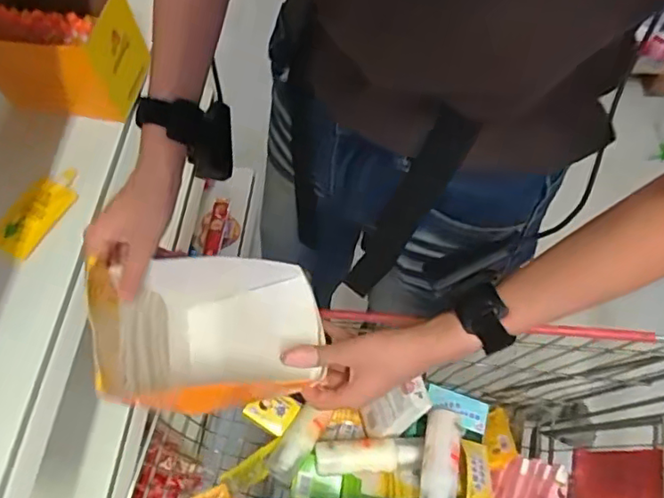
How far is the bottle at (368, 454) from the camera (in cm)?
79.0
